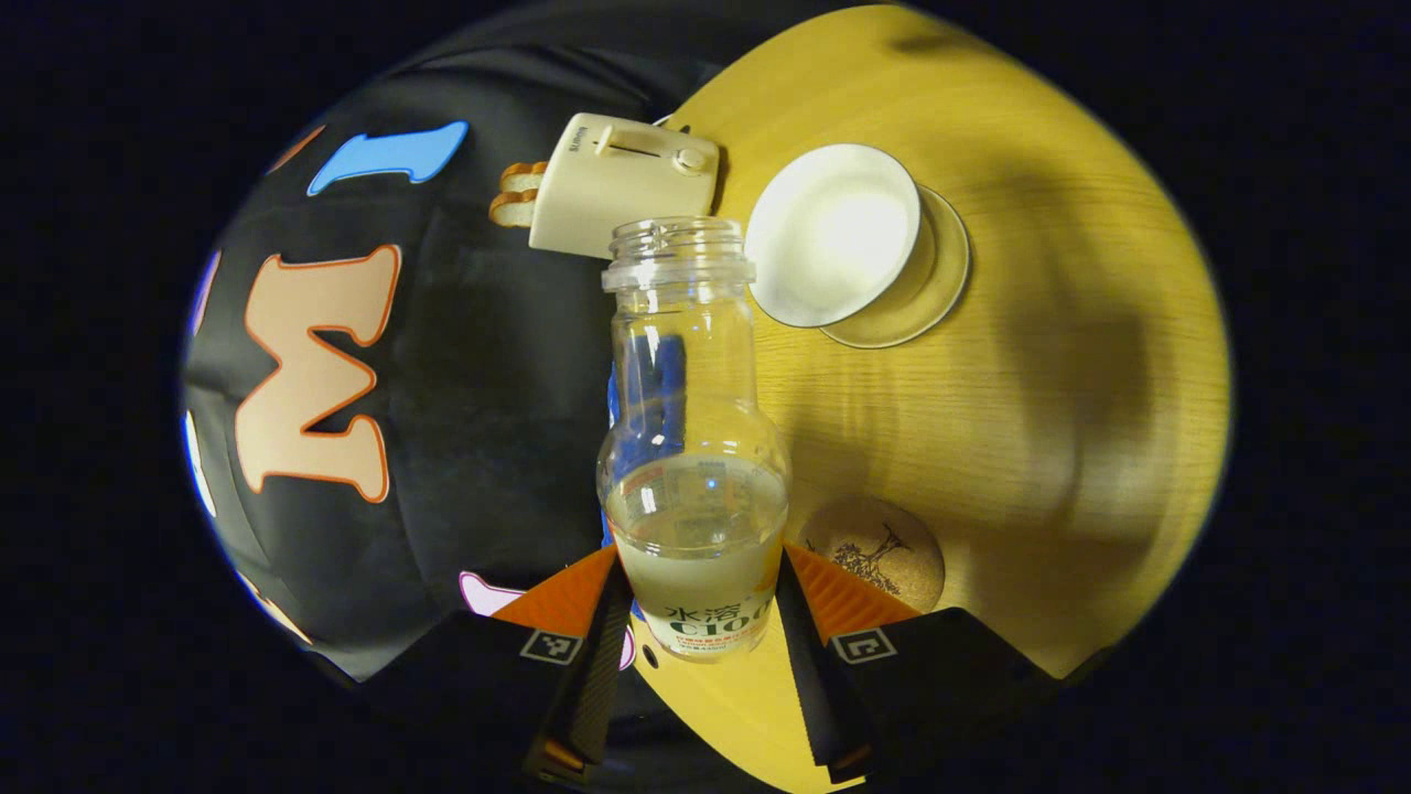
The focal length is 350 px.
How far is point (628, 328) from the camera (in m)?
0.09
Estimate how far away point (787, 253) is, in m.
0.14
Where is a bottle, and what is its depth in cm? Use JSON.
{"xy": [692, 461], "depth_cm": 8.9}
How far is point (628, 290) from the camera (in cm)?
8.1
